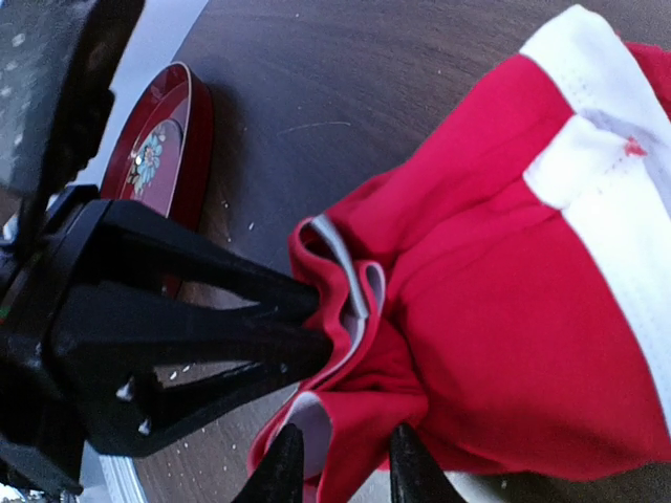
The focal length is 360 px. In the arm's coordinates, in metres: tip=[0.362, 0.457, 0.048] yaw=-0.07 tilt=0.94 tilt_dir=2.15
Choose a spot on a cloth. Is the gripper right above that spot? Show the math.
Cloth: pixel (453, 324)
Where the gripper would land: (345, 440)
Offset right in the picture ≈ 0.029 m
Offset up in the picture ≈ 0.032 m
Picture right, in the arm's axes = (cos(yaw), sin(yaw)) = (cos(-0.07), sin(-0.07)) = (0.998, -0.070)
Picture up, in the arm's axes = (-sin(yaw), cos(yaw)) = (0.070, 0.998)
Move = offset right * picture right + offset up * picture up = 0.029 * (0.998, -0.070) + 0.032 * (0.070, 0.998) = (0.031, 0.030) m
New position = tip + move = (0.362, 0.457) + (0.031, 0.030) = (0.393, 0.487) m
Distance to move = sqrt(0.031^2 + 0.030^2) = 0.043 m
Lined up (within 0.02 m)? 0.043 >= 0.02, so no
